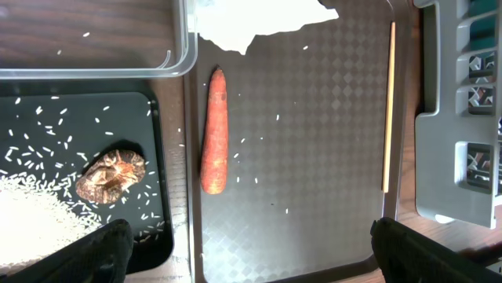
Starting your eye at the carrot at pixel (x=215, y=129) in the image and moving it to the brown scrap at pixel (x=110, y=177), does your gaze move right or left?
left
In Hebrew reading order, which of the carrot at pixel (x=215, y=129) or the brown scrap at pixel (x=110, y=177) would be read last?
the brown scrap
